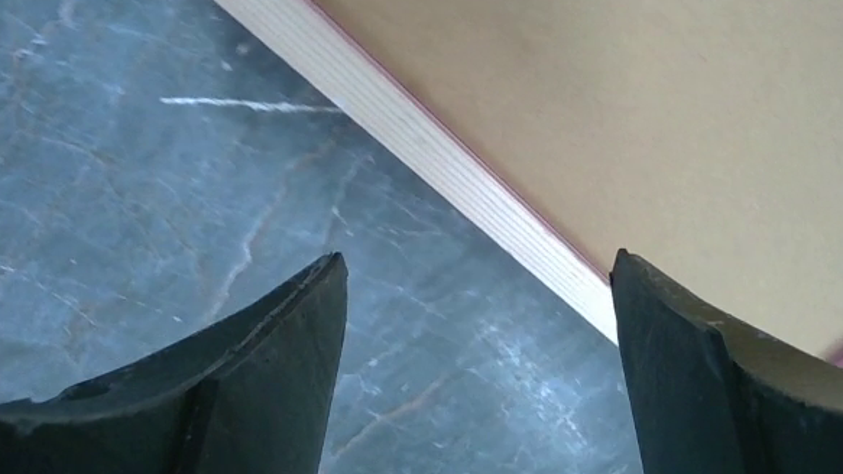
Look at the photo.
The TCP must translate sideways to align with the brown backing board at (x=745, y=41), by nine centimetres right.
Along where the gripper points, the separation between its tips and the brown backing board at (x=745, y=41) is nine centimetres.
